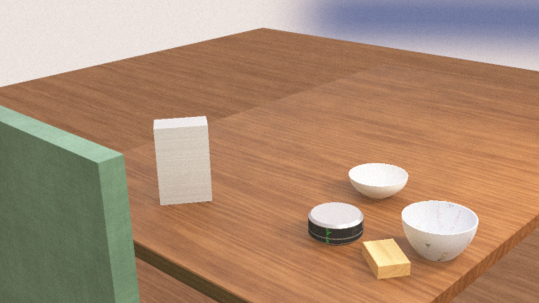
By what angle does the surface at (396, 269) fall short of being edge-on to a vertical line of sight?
Around 0°
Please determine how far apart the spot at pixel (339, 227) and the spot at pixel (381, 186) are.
Around 0.157 m
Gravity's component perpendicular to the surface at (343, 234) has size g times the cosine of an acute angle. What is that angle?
Around 90°
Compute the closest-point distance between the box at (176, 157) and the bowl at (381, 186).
Around 0.238 m
